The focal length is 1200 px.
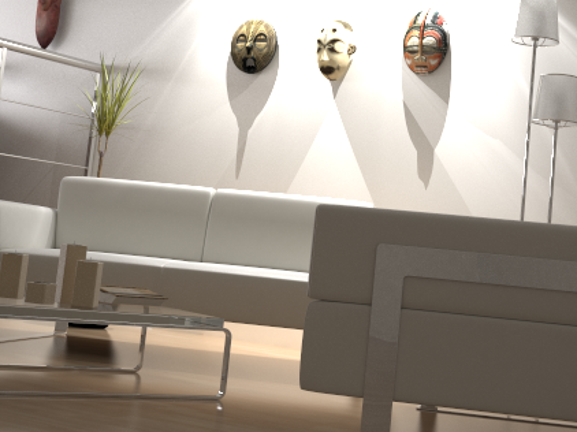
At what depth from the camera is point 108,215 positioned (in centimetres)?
551

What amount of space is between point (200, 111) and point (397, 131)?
1.31 meters

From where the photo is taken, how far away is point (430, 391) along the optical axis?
2.49 m

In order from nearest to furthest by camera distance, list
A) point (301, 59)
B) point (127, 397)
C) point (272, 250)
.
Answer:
1. point (127, 397)
2. point (272, 250)
3. point (301, 59)

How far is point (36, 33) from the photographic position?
752cm

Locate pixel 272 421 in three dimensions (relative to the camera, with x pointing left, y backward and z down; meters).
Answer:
(0.04, -3.43, 0.57)

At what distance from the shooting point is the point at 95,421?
3.14 meters

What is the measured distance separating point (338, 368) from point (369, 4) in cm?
392

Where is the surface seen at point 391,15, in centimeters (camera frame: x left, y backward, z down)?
(-53, -609, -103)

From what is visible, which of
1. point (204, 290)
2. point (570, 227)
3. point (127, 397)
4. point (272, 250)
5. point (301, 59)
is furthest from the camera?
point (301, 59)

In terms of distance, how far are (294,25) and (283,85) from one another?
334mm

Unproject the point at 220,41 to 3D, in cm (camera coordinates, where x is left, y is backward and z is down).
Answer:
(38, -674, -99)

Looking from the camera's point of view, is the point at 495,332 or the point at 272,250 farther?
the point at 272,250

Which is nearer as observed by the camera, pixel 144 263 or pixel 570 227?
pixel 570 227

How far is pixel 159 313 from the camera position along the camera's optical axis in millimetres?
3738

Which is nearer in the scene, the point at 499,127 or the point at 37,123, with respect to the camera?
the point at 499,127

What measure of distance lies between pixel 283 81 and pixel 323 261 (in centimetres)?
399

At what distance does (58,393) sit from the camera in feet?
11.7

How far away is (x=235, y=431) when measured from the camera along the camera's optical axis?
10.5 ft

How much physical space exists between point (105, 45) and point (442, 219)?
5064 millimetres

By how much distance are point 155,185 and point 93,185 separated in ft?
0.95

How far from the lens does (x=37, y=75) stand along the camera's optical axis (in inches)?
299

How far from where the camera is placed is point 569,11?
5.51 m
